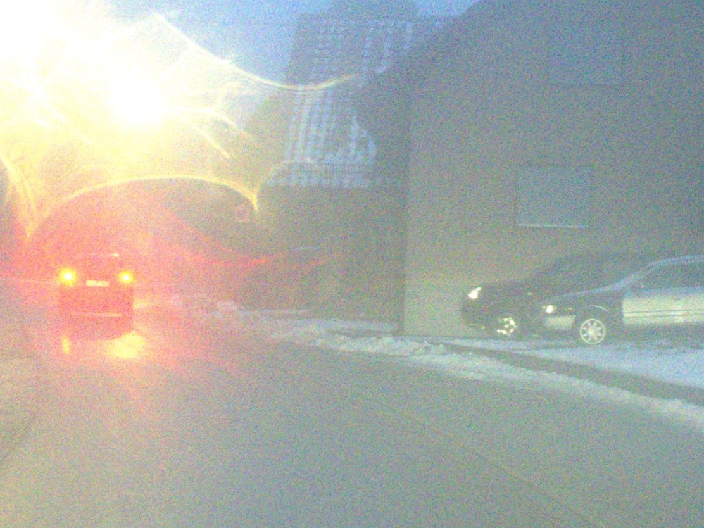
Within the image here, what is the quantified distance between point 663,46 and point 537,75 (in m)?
2.44

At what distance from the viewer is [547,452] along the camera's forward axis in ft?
59.1

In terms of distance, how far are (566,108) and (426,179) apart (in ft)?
9.86

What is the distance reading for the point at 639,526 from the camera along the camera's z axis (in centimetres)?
1301

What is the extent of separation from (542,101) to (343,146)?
8.92 metres

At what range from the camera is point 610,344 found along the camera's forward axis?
35654 millimetres

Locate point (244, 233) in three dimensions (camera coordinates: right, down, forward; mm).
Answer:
(-2693, -757, 54059)

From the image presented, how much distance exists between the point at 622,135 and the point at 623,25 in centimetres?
213

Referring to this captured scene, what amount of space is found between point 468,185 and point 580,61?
126 inches

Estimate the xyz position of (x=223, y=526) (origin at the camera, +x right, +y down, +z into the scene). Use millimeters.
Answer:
(-752, 1530, 12722)

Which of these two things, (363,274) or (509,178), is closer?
(509,178)

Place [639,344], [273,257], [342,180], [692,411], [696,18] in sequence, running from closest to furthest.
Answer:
[692,411] < [639,344] < [696,18] < [342,180] < [273,257]

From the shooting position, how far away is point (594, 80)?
41.3 m

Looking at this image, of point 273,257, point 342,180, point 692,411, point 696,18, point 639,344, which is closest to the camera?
point 692,411

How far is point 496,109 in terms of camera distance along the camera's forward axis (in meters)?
41.6

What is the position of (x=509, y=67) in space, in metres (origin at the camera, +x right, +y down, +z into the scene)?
(3.03, -3.74, 41.67)

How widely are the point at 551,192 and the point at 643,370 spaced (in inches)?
483

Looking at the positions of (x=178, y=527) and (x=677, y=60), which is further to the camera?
(x=677, y=60)

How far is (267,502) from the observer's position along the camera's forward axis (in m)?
13.6

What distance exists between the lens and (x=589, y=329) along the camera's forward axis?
35885 mm

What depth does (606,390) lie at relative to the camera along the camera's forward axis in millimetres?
26087

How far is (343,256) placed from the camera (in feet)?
165

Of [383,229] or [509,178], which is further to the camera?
[383,229]
